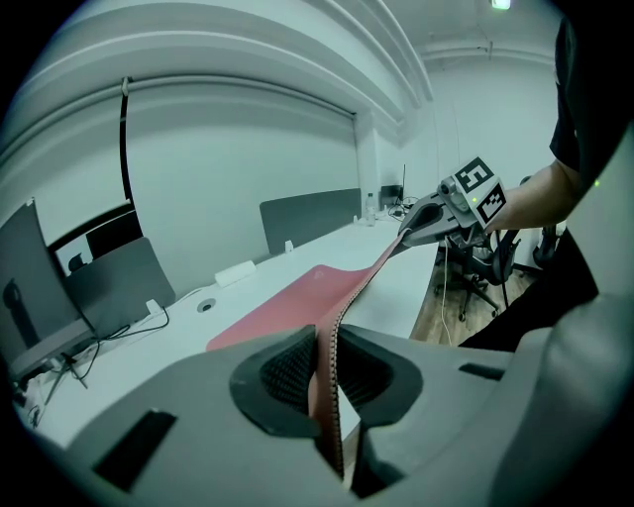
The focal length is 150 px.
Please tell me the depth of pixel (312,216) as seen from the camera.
0.77 m, roughly.
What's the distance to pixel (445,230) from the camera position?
Pixel (445,230) sits about 0.20 m away.
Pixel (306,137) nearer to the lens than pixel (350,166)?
Yep
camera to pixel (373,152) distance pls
1.26 m, roughly.
